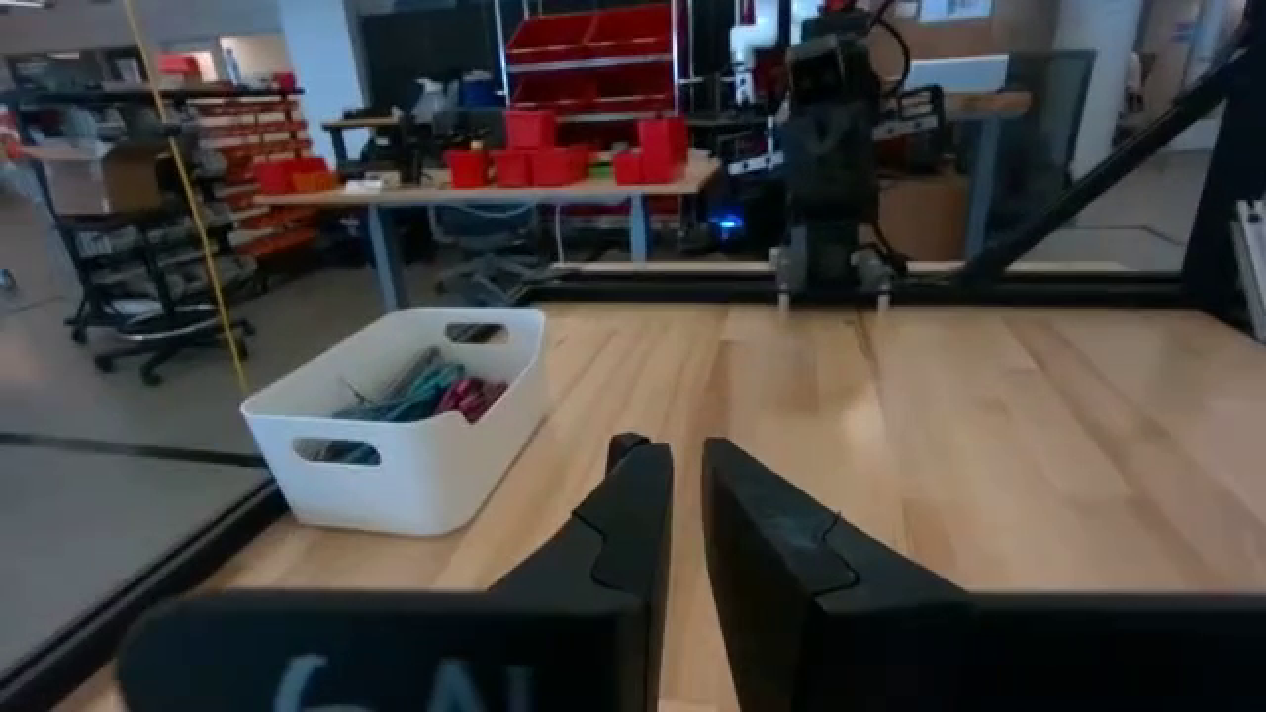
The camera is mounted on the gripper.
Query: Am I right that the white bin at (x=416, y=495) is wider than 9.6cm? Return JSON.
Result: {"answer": true}
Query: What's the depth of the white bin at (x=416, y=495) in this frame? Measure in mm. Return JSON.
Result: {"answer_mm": 374}
